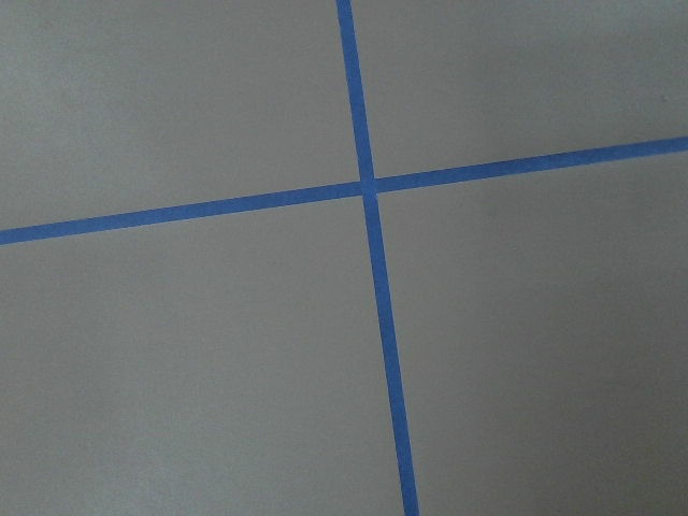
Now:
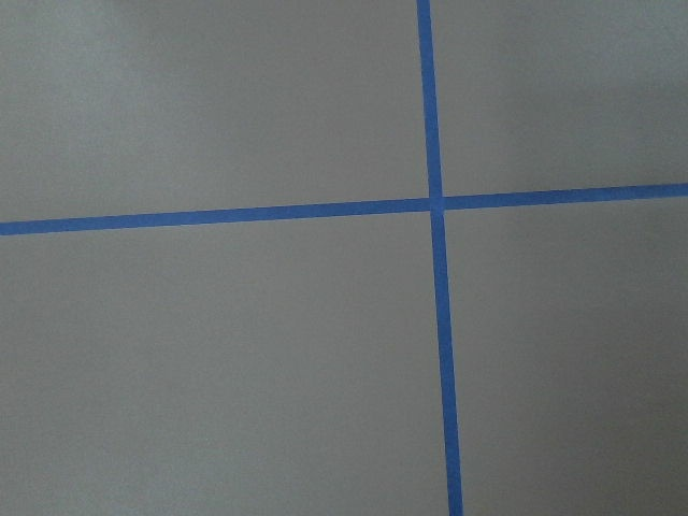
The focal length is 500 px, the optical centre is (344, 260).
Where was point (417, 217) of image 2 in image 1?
[349, 203]
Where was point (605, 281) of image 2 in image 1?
[554, 256]
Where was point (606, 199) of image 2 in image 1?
[550, 168]
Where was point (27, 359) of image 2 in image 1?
out of view
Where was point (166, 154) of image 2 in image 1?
[74, 155]
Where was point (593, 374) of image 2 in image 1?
[547, 356]
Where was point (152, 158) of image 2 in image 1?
[59, 161]
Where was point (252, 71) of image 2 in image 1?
[158, 57]
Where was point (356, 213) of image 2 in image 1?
[283, 203]
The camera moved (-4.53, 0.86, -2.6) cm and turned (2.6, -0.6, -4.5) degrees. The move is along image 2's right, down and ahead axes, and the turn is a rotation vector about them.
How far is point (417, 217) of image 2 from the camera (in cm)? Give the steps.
In image 1: (349, 203)
Lens distortion: small
With the camera's turn undone = (349, 203) rotated by (-2.6, 0.6, 4.5) degrees = (358, 227)
Shift in x = 358 − 417 = -59 px
Pixels from centre = 358 − 344 = 14 px
Depth = (focal length × move right − pixels from centre × move ahead) / shift = (500 × (-4.53) − 14 × (-2.6)) / (-59) = (-2265 − (-36.4)) / (-59) = -2228.6 / (-59) = 37.8 cm
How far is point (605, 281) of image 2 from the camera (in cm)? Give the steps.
In image 1: (554, 256)
Lens distortion: small
With the camera's turn undone = (554, 256) rotated by (-2.6, 0.6, 4.5) degrees = (559, 296)
Shift in x = 559 − 605 = -46 px
Pixels from centre = 559 − 344 = 215 px
Depth = (focal length × move right − pixels from centre × move ahead) / shift = (500 × (-4.53) − 215 × (-2.6)) / (-46) = (-2265 − (-559)) / (-46) = -1706 / (-46) = 37.1 cm
